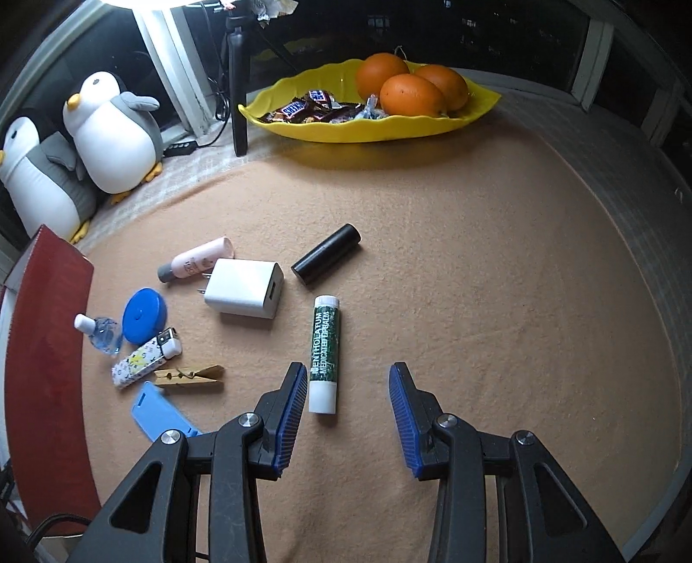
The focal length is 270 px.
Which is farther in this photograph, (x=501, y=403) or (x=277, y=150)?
(x=277, y=150)

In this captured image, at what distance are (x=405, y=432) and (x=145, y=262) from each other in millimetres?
270

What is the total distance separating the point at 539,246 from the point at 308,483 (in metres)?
0.249

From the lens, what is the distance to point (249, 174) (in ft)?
0.796

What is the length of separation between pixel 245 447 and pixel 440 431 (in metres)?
0.060

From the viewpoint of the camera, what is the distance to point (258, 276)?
0.164 m

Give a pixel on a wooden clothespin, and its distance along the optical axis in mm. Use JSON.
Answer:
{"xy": [190, 375], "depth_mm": 152}

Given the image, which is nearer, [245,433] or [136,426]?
[245,433]

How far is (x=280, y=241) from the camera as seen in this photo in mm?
201

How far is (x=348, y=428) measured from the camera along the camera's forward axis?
0.144 m

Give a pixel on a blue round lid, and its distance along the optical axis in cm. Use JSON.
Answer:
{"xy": [144, 315], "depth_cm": 17.1}

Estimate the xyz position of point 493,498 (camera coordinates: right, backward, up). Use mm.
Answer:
(91, -114, -123)

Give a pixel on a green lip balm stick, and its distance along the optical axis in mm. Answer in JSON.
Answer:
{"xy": [325, 351], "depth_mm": 149}

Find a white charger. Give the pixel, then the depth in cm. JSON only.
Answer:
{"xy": [245, 288], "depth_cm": 16.1}

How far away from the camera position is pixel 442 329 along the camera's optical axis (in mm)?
163

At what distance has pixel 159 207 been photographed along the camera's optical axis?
0.243 m

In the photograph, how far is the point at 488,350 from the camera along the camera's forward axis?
0.154 metres

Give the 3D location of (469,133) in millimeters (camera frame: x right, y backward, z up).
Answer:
(147, -253, 203)

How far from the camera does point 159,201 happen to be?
251mm

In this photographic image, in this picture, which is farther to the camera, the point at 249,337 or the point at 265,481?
the point at 249,337

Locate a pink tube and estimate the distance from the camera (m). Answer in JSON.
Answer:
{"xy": [195, 260], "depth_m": 0.182}

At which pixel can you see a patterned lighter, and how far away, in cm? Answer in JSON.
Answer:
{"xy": [145, 357], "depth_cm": 15.9}

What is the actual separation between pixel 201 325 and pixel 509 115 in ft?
1.580
